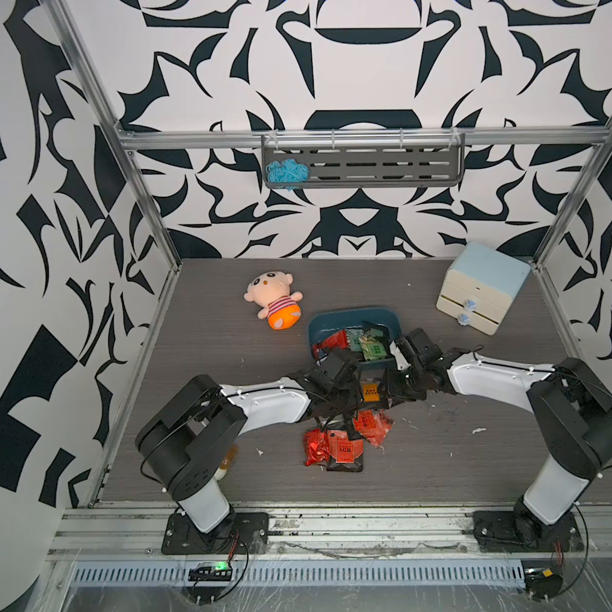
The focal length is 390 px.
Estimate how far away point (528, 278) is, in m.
1.016
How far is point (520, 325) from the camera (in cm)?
105.2
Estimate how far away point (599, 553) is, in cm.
73.3
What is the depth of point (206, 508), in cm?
58.6
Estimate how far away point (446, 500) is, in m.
0.795
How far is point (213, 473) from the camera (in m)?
0.488
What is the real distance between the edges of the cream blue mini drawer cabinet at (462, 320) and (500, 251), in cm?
20.7
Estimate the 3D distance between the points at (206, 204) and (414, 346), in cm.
73.0
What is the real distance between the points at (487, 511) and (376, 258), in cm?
76.7
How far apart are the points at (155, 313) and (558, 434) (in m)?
1.077
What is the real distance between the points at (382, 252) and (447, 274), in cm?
30.2
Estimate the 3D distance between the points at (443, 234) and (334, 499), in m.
0.809
